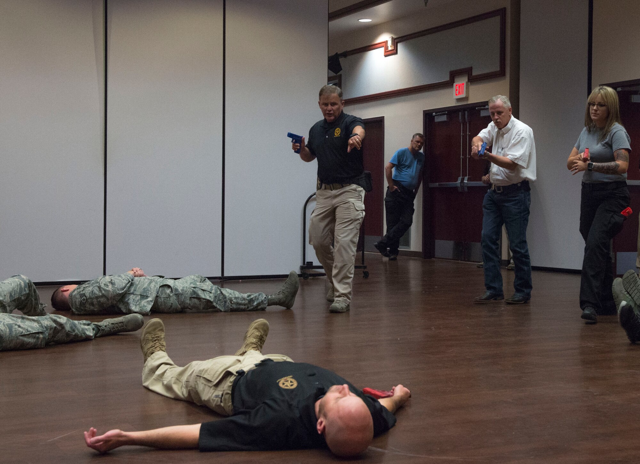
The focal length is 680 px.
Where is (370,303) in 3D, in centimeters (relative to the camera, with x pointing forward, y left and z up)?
(508, -38, -54)

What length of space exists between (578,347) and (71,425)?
2475 mm

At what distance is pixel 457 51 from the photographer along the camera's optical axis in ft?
29.4

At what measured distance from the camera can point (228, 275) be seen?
6.59 metres

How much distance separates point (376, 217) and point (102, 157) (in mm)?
5435

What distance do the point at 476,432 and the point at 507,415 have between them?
24 centimetres

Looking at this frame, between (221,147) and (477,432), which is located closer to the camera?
(477,432)

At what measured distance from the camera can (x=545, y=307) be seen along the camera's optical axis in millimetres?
4887

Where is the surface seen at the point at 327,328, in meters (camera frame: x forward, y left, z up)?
(3.95, -0.04, -0.56)

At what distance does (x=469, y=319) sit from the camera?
4.29m

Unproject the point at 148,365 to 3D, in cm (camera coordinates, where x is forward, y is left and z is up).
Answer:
(263, 67, -52)

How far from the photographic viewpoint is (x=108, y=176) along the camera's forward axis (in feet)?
20.1

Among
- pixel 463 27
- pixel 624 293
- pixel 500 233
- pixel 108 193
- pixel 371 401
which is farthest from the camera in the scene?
pixel 463 27

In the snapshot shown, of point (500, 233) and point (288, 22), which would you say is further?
point (288, 22)

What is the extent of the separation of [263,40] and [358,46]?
438 cm

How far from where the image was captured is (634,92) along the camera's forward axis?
6992mm

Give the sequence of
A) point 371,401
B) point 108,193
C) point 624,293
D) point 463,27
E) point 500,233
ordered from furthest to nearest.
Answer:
point 463,27
point 108,193
point 500,233
point 624,293
point 371,401

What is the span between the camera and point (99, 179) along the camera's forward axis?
6.09 m

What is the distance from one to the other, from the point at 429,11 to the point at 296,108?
11.9 feet

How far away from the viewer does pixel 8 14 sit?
5723mm

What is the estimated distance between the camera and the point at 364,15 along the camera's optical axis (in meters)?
9.77

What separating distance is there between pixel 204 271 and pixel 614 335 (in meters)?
3.89
